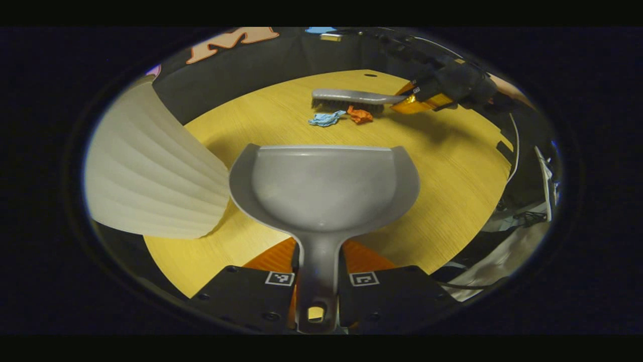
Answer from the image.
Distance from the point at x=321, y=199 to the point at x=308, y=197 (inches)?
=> 0.6 in
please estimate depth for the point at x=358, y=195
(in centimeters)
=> 17.1 cm
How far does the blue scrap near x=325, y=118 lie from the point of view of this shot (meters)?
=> 0.300 m
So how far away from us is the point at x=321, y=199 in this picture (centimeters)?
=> 17.1 cm
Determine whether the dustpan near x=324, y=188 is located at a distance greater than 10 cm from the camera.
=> yes
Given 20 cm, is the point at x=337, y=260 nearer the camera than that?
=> yes
